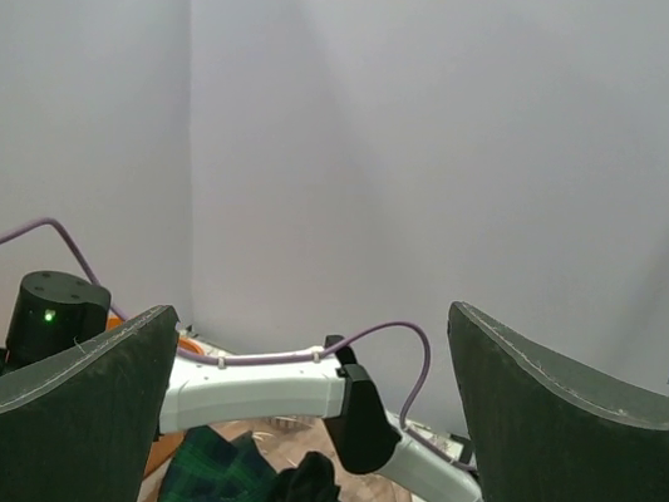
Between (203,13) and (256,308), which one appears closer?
(203,13)

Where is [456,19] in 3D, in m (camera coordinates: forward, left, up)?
(0.789, -0.196, 0.373)

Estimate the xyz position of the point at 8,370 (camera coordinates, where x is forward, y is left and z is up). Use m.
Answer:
(0.386, 0.261, -0.096)

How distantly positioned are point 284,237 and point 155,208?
293 mm

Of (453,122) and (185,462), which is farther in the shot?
(453,122)

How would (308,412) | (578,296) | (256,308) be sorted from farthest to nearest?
(256,308) → (578,296) → (308,412)

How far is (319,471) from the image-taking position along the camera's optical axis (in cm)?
63.6

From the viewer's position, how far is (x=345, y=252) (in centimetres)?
100.3

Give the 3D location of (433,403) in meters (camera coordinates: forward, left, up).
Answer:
(1.009, -0.203, -0.313)

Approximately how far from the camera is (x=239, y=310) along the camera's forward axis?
1.190 meters

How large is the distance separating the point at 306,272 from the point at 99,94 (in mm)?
527

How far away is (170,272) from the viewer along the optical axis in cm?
116.7

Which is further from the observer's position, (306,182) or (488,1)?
(306,182)

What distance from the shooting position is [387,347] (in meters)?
1.027

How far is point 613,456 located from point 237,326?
1.190 m

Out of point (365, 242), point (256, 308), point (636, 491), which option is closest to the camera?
point (636, 491)

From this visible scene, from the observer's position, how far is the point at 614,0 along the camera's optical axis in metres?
0.691

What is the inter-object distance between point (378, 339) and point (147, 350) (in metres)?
0.930

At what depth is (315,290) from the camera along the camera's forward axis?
41.93 inches

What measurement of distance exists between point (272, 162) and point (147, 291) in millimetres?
417

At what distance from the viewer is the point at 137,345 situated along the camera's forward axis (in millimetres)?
119

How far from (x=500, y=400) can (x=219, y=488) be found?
0.675 meters

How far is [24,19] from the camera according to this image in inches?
29.06
